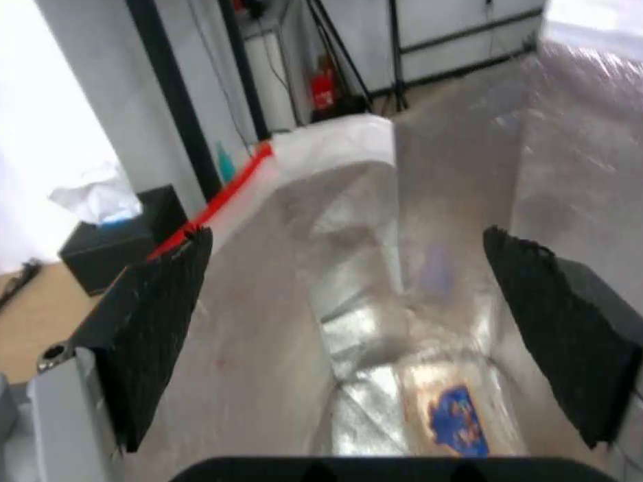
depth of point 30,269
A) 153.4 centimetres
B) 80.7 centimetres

B

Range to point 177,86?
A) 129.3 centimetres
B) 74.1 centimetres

B

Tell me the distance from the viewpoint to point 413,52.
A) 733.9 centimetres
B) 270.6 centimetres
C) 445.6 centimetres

B

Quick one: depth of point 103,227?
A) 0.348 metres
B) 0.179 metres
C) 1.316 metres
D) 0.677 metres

D

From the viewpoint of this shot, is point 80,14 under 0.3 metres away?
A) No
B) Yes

A

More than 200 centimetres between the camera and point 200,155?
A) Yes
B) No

B

